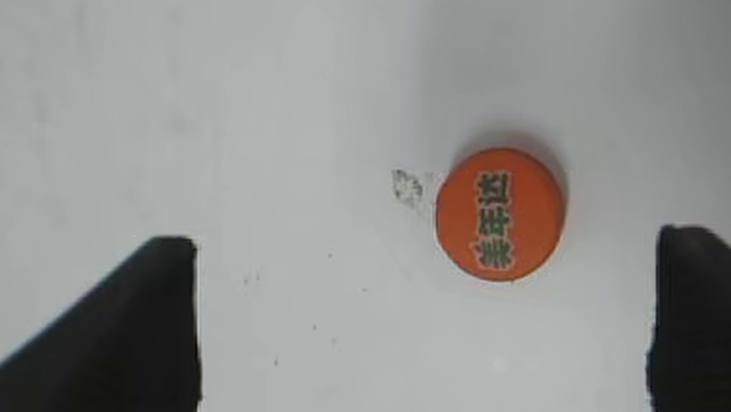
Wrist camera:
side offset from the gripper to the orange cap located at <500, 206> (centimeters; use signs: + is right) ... 1.7
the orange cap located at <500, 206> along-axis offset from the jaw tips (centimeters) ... 7.6
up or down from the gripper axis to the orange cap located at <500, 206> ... down
